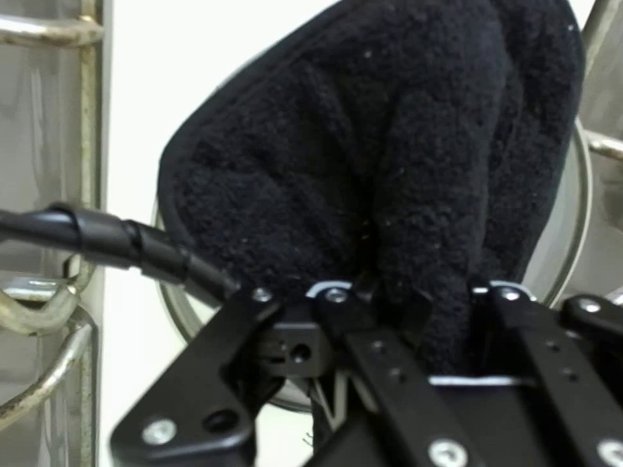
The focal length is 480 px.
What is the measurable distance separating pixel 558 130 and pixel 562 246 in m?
0.074

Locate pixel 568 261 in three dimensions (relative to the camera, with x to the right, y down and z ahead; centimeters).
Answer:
(11.3, 1.2, 20.4)

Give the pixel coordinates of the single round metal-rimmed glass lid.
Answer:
[554, 250]

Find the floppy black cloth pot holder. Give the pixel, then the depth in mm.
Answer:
[361, 155], 138 mm

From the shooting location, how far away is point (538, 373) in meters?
0.096

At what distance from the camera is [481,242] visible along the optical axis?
0.138 metres

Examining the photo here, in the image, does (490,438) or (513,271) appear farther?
(513,271)

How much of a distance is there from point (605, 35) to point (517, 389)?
0.556ft

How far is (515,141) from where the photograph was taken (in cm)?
14.5

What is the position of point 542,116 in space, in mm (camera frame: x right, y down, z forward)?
(71, -36, 143)

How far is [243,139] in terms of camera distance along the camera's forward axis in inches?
5.48

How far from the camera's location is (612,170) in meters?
0.228

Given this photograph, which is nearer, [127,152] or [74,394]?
[127,152]

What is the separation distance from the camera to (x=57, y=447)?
0.813ft

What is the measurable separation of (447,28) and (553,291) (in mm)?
139

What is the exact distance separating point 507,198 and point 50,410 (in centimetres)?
23.0

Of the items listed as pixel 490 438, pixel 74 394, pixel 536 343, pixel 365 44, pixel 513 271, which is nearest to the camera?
pixel 490 438

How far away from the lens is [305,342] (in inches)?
4.52

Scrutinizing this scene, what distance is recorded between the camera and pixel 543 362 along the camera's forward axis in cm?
9.8
